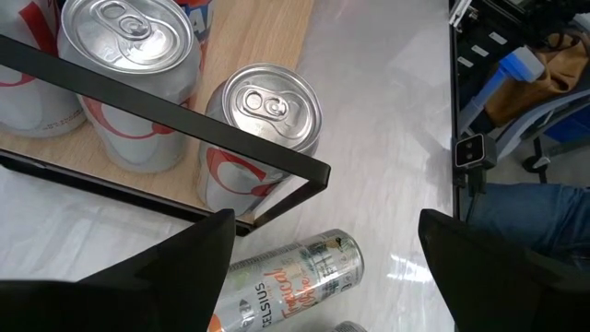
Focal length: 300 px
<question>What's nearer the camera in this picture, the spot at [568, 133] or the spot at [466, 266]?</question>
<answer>The spot at [466, 266].</answer>
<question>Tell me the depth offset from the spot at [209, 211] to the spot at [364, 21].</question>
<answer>23.7 cm.</answer>
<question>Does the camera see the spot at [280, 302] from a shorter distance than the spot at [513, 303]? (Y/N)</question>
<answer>N.</answer>
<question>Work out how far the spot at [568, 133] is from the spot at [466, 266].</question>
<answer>277.0 cm.</answer>
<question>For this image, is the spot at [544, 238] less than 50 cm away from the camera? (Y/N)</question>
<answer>N.</answer>
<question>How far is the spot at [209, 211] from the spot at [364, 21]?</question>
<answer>40.4 cm.</answer>
